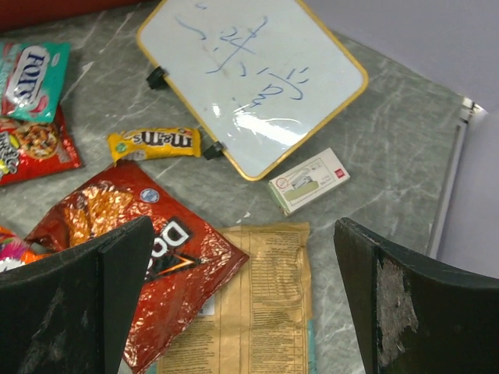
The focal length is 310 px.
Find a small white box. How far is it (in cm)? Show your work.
Location: (299, 186)
Endpoints: (299, 165), (317, 196)
Size in the image = √((317 - 299)² + (196 - 165)²) = 36 px
Actual size ≈ 5.2 cm
Depth = focal length × actual size / size in the image = 310 × 5.2 / 36 = 44.8 cm
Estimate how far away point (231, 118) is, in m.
0.435
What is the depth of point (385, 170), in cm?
50.1
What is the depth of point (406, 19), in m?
0.500
